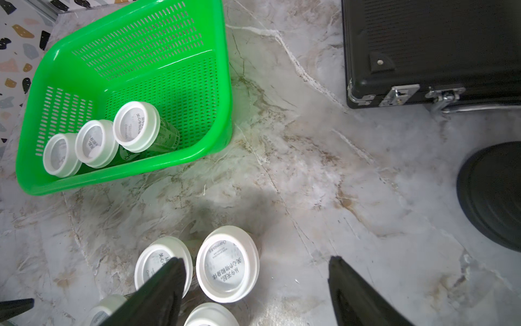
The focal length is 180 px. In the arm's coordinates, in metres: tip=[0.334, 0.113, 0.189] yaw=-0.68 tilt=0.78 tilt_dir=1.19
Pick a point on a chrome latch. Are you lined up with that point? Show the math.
Chrome latch: at (399, 95)
Spot straight below the gripper: (292, 235)
Gap right in the picture ≈ 0.135 m
Gap up in the picture ≈ 0.151 m
Picture right, in the arm's axes = (cos(yaw), sin(yaw)) = (cos(-0.68), sin(-0.68)) = (0.778, -0.629)
Picture up, in the arm's axes = (-sin(yaw), cos(yaw)) = (0.629, 0.778)
Move = gap right × picture right + gap up × picture up = 0.135 × (0.778, -0.629) + 0.151 × (0.629, 0.778) = (0.200, 0.033) m
New position = tip + move = (0.334, 0.113) + (0.200, 0.033) = (0.534, 0.146) m
Distance to move = √(0.200² + 0.033²) = 0.203 m
Lined up (within 0.02 m)? 0.203 ≥ 0.02, so no
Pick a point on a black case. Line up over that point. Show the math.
Black case: at (442, 48)
Spot straight below the gripper: (292, 235)
Gap right in the picture ≈ 0.176 m
Gap up in the picture ≈ 0.186 m
Picture right, in the arm's axes = (cos(yaw), sin(yaw)) = (cos(-0.68), sin(-0.68)) = (0.778, -0.629)
Picture up, in the arm's axes = (-sin(yaw), cos(yaw)) = (0.629, 0.778)
Move = gap right × picture right + gap up × picture up = 0.176 × (0.778, -0.629) + 0.186 × (0.629, 0.778) = (0.254, 0.034) m
New position = tip + move = (0.334, 0.113) + (0.254, 0.034) = (0.588, 0.147) m
Distance to move = √(0.254² + 0.034²) = 0.256 m
Lined up to begin with (within 0.02 m)? 0.256 ≥ 0.02, so no
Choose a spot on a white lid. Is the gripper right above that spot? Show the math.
White lid: at (62, 164)
Spot straight below the gripper: (292, 235)
Gap right in the picture ≈ -0.364 m
Gap up in the picture ≈ 0.099 m
Picture right, in the arm's axes = (cos(yaw), sin(yaw)) = (cos(-0.68), sin(-0.68)) = (0.778, -0.629)
Picture up, in the arm's axes = (-sin(yaw), cos(yaw)) = (0.629, 0.778)
Move = gap right × picture right + gap up × picture up = -0.364 × (0.778, -0.629) + 0.099 × (0.629, 0.778) = (-0.221, 0.306) m
New position = tip + move = (0.334, 0.113) + (-0.221, 0.306) = (0.113, 0.419) m
Distance to move = √((-0.221)² + 0.306²) = 0.377 m
Lined up (within 0.02 m)? 0.377 ≥ 0.02, so no
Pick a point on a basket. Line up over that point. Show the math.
Basket: at (151, 55)
Spot straight below the gripper: (292, 235)
Gap right in the picture ≈ -0.256 m
Gap up in the picture ≈ 0.309 m
Picture right, in the arm's axes = (cos(yaw), sin(yaw)) = (cos(-0.68), sin(-0.68)) = (0.778, -0.629)
Picture up, in the arm's axes = (-sin(yaw), cos(yaw)) = (0.629, 0.778)
Move = gap right × picture right + gap up × picture up = -0.256 × (0.778, -0.629) + 0.309 × (0.629, 0.778) = (-0.005, 0.401) m
New position = tip + move = (0.334, 0.113) + (-0.005, 0.401) = (0.329, 0.514) m
Distance to move = √((-0.005)² + 0.401²) = 0.401 m
Lined up to begin with (within 0.02 m)? 0.401 ≥ 0.02, so no
